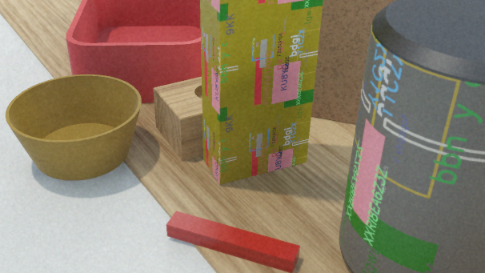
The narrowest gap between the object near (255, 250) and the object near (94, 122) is 0.05 m.
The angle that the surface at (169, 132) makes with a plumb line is 0 degrees.
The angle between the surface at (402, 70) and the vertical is 0 degrees.
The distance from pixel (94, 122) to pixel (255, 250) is 0.14 m.
